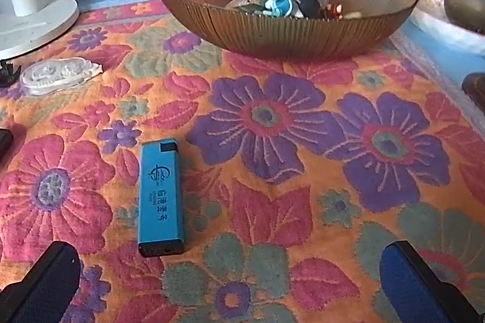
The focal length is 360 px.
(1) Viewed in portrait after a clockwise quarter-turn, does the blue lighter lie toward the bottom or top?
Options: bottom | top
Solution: top
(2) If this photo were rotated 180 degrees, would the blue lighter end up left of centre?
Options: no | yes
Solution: no
